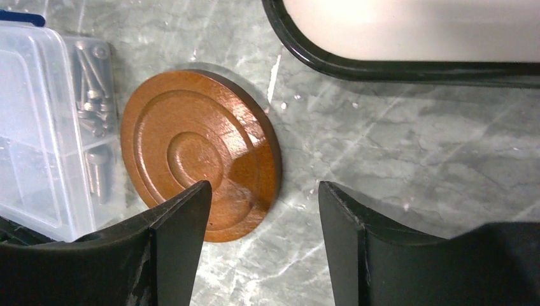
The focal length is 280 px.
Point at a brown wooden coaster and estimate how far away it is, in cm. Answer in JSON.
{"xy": [197, 135], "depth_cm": 16.1}
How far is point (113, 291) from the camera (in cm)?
6.2
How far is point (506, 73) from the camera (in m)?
0.098
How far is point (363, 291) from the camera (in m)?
0.077
